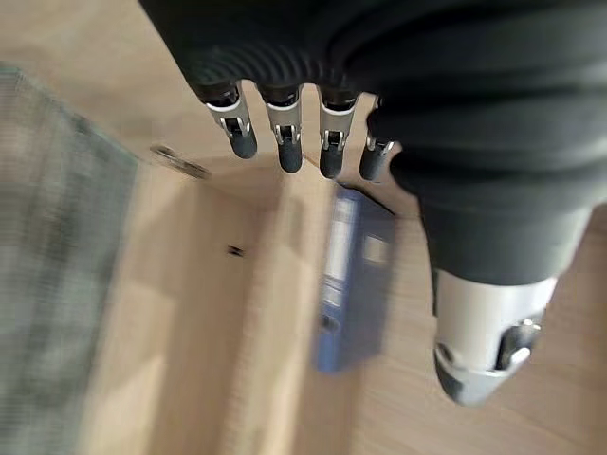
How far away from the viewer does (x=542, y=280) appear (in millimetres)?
63

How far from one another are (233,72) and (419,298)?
60.8 centimetres

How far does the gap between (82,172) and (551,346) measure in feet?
2.906

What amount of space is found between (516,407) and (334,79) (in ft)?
2.039

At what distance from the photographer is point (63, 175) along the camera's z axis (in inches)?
21.38

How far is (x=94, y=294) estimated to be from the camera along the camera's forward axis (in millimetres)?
600

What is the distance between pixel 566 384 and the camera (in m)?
0.457

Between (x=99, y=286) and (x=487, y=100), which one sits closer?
(x=487, y=100)

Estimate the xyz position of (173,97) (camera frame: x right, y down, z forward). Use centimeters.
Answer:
(-18.6, -20.0, 39.9)

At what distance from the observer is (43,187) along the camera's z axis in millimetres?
521

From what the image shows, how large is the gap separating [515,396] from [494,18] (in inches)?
24.51

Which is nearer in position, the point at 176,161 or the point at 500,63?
the point at 500,63

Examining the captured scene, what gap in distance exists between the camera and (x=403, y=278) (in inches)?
25.02

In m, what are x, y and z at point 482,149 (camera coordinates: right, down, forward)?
(0.031, -0.017, 0.053)

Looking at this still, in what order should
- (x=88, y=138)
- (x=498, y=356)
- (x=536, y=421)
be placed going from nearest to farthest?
(x=498, y=356), (x=536, y=421), (x=88, y=138)

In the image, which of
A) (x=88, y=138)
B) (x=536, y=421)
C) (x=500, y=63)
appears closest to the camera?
(x=500, y=63)

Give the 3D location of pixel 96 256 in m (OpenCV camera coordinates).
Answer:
(-0.435, 0.023, 0.600)

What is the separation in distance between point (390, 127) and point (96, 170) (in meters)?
0.692

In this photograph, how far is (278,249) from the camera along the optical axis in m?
0.384

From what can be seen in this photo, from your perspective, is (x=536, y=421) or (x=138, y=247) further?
(x=138, y=247)

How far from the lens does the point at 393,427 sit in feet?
1.947

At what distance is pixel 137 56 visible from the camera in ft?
1.151

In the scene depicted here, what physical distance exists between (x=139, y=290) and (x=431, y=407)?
2.041 ft
